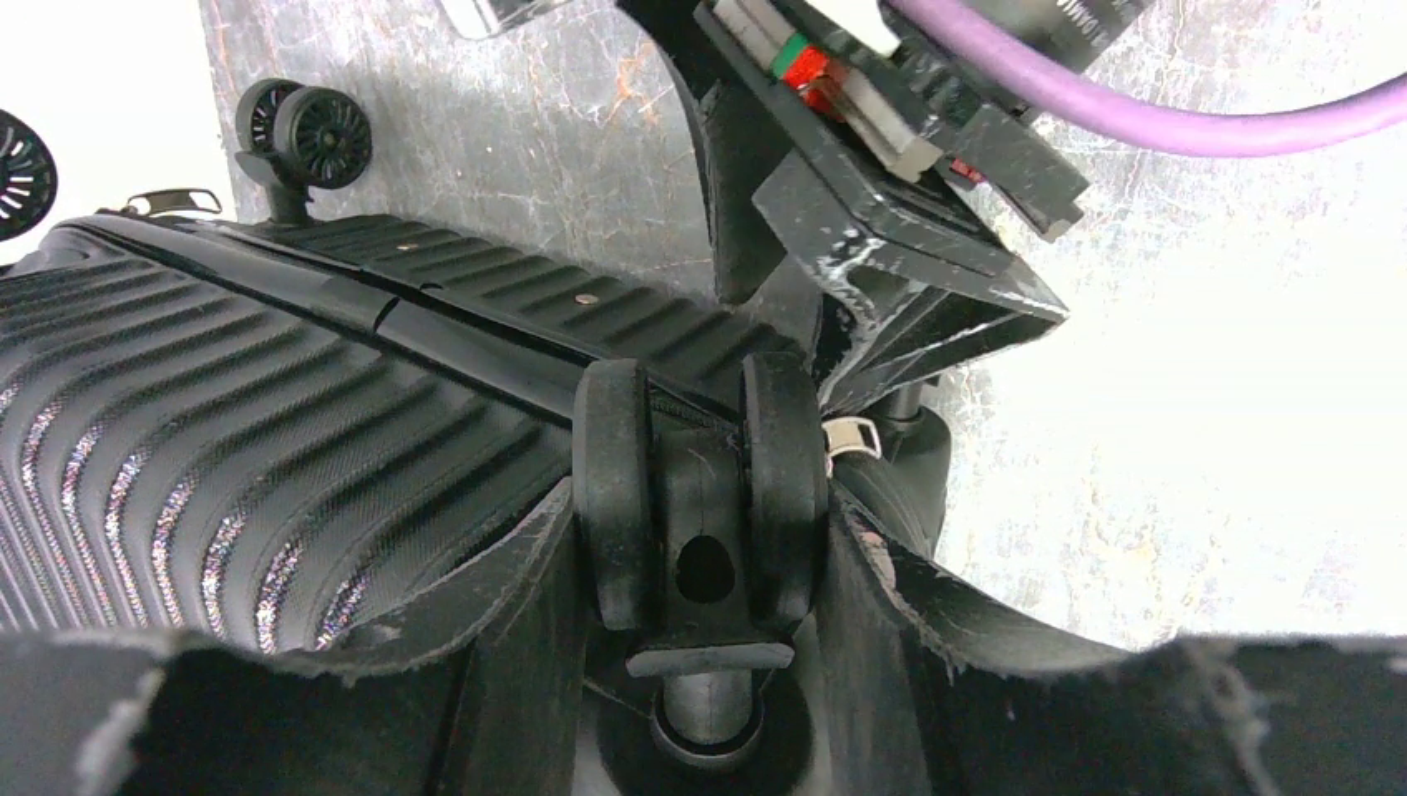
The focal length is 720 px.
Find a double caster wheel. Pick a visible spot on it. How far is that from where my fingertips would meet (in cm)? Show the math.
Where the fingertips would meet: pixel (705, 489), depth ≈ 14.9 cm
Double caster wheel: pixel (782, 475), depth ≈ 12.1 cm
Forward = object depth - fingertip depth = 12.1 - 14.9 = -2.8 cm
Right of the fingertips ≈ 1.3 cm
Down from the fingertips ≈ -0.6 cm
Total distance = sqrt(forward^2 + right^2 + down^2) = sqrt((-2.8)^2 + 1.3^2 + (-0.6)^2) = 3.1 cm
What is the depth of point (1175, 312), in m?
0.263
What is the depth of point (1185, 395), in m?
0.272
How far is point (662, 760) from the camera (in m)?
0.151
